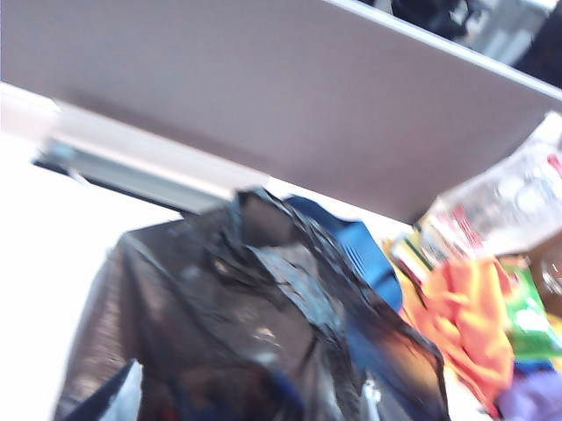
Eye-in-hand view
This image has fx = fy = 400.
The point at x=353, y=388 from the point at x=366, y=194, distance, in millimeters?
=> 500
What's the camera depth reading for the point at x=152, y=148, in millimeters?
=> 702
If you measured from the camera, how much farther would the point at x=533, y=175 be than the point at x=109, y=292, in millimeters?
=> 216
Is the point at x=493, y=28 more distant from the camera than 2000 millimeters?
=> Yes
Quick sanity check: the point at x=353, y=388 more than 600 millimeters out from the camera?
=> No
How far does the point at x=366, y=194 lie from the point of view of this shot, in millimeters?
=> 743
please estimate depth for the point at x=418, y=211
Give it in millimeters.
=> 755
I'm wondering how far the point at x=533, y=175 is from the point at x=109, y=292. Give it in millimeters.
=> 585
